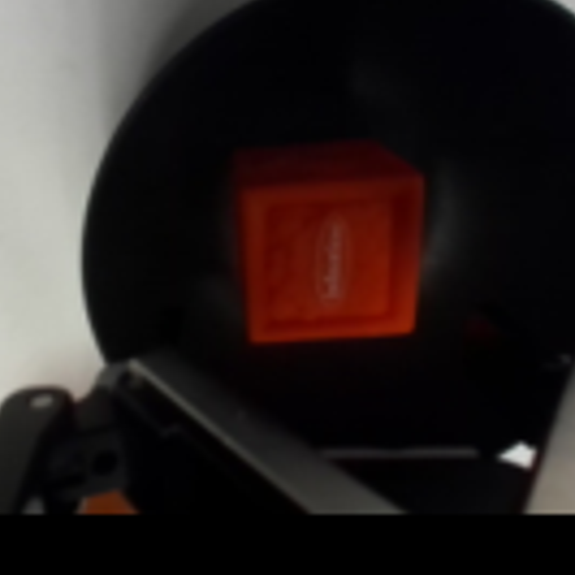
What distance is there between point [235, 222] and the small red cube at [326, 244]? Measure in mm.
I get 39mm.
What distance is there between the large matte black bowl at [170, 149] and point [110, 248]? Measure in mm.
I get 41mm.
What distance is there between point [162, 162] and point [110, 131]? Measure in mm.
I get 36mm.
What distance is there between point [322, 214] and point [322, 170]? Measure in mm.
I get 17mm.
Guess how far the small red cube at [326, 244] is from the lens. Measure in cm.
Around 16.8cm.
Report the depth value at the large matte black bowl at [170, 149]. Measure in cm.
I'd estimate 16.8cm.
